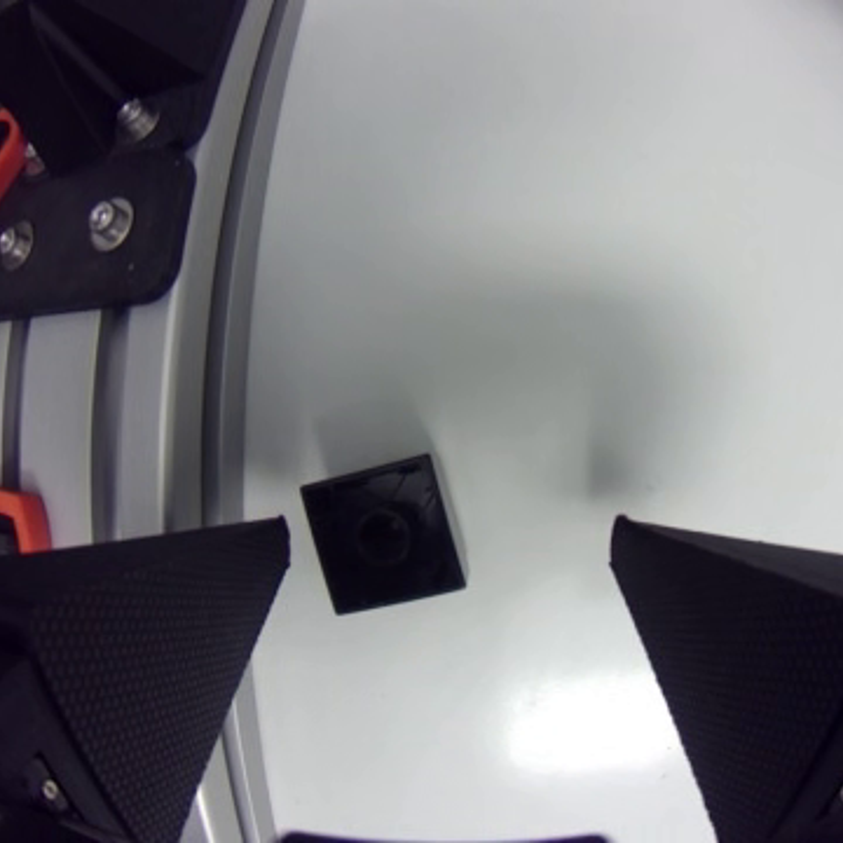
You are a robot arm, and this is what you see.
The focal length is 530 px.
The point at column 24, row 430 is four centimetres above the tabletop.
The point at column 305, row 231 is zero centimetres above the tabletop.
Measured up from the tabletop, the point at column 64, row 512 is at four centimetres.
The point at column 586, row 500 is zero centimetres above the tabletop.
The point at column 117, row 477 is four centimetres above the tabletop.
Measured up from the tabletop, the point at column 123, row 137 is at five centimetres.
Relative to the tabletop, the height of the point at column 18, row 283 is four centimetres.
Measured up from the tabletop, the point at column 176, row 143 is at four centimetres.
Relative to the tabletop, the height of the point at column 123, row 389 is four centimetres.
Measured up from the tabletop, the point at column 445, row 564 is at two centimetres.
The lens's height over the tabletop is fourteen centimetres.
